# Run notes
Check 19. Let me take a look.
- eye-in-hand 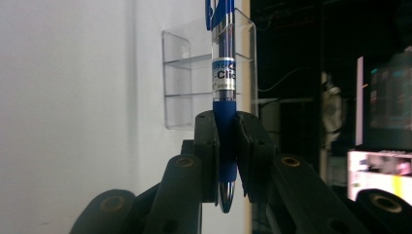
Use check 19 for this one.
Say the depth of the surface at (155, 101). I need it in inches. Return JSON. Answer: {"estimate_in": 10.1}
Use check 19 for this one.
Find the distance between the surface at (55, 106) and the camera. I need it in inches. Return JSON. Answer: {"estimate_in": 6.6}
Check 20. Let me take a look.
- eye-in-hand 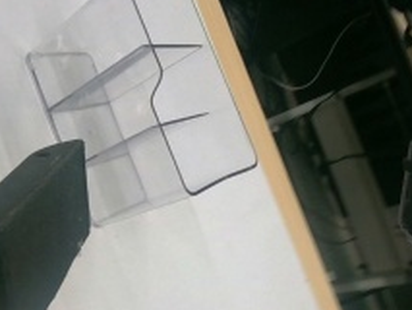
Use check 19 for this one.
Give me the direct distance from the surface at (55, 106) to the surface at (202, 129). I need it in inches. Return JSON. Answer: {"estimate_in": 5.7}
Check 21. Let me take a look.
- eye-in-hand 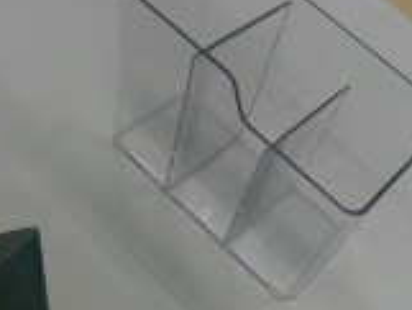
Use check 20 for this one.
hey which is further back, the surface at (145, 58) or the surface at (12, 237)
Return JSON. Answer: {"estimate": "surface at (145, 58)"}
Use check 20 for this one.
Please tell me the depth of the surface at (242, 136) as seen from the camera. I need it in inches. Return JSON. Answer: {"estimate_in": 10.6}
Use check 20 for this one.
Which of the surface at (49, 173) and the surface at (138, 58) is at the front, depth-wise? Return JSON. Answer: {"estimate": "surface at (49, 173)"}
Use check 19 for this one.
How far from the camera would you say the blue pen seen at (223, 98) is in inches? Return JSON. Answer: {"estimate_in": 3.8}
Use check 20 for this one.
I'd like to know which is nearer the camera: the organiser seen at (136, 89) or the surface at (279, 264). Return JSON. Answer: {"estimate": "organiser seen at (136, 89)"}
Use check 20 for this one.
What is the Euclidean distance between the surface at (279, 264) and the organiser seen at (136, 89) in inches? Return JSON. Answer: {"estimate_in": 11.0}
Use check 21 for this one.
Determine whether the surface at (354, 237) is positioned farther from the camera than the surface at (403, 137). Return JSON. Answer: {"estimate": true}
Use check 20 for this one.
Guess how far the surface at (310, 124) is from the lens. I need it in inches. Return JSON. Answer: {"estimate_in": 82.8}
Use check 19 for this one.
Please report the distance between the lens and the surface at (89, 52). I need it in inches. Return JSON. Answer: {"estimate_in": 7.5}
